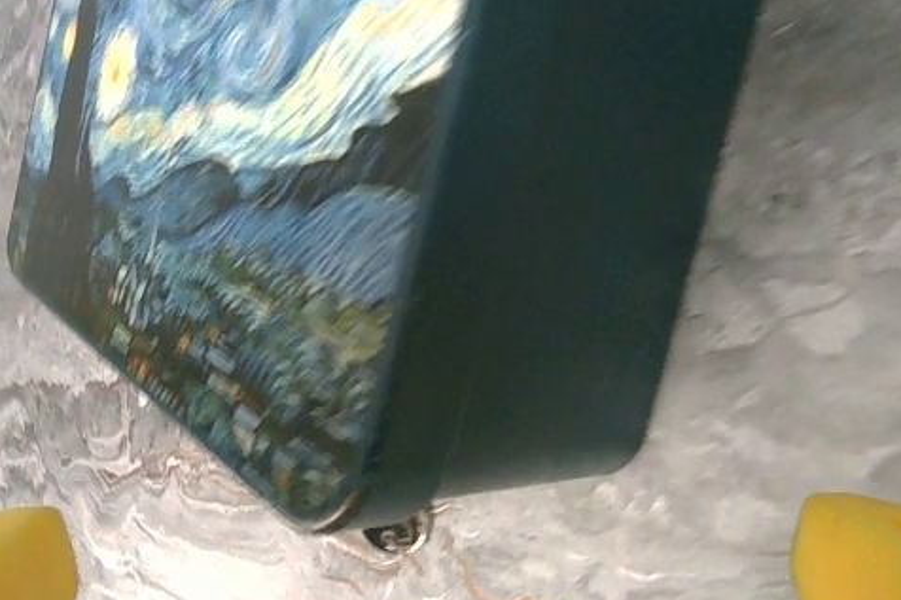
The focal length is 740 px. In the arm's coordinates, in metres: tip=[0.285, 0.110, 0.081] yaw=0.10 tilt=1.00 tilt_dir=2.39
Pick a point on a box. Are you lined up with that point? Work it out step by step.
Box: at (574, 180)
Spot straight below the gripper: (691, 499)
Offset right in the picture ≈ 0.011 m, ignoring height (the point only appears left of the landing spot because of the viewpoint)
Offset up in the picture ≈ 0.049 m
Picture right, in the arm's axes = (cos(yaw), sin(yaw)) = (cos(0.10), sin(0.10)) = (0.995, 0.100)
Picture up, in the arm's axes = (-sin(yaw), cos(yaw)) = (-0.100, 0.995)
Move = offset right × picture right + offset up × picture up = 0.011 × (0.995, 0.100) + 0.049 × (-0.100, 0.995) = (0.006, 0.050) m
Target = tip + move = (0.285, 0.110) + (0.006, 0.050) = (0.291, 0.160) m
Distance to move = √(0.006² + 0.050²) = 0.050 m
Lined up (within 0.02 m)? 0.050 ≥ 0.02, so no
